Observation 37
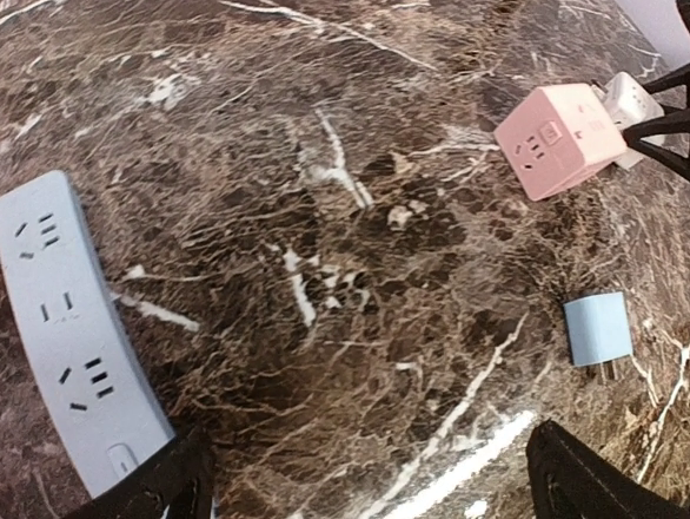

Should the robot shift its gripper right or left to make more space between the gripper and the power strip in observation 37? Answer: right
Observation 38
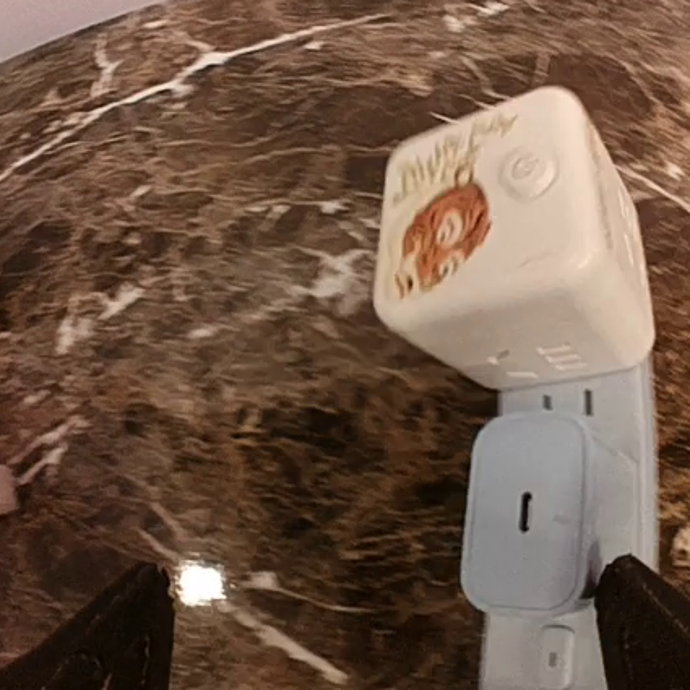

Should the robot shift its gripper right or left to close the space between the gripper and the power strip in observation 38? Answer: right
